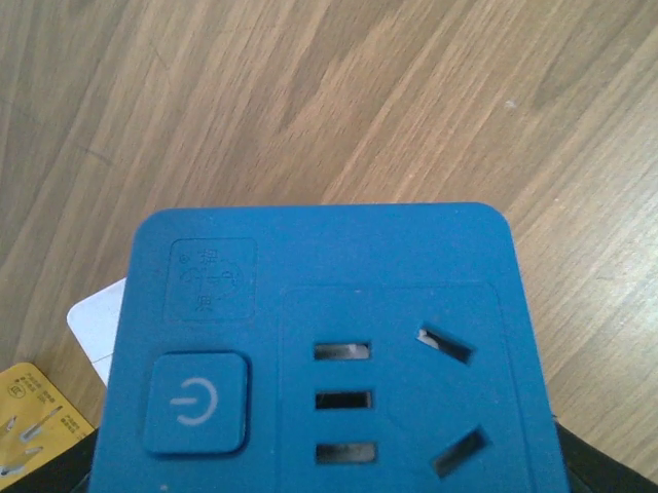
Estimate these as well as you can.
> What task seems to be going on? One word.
Grasping
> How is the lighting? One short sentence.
The lighting is fairly even, with a brighter sheen on the right side of the wooden surface.
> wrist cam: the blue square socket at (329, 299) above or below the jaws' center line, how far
4.1 centimeters up
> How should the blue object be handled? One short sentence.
Grip it by its outer sides and avoid pressing the power button.
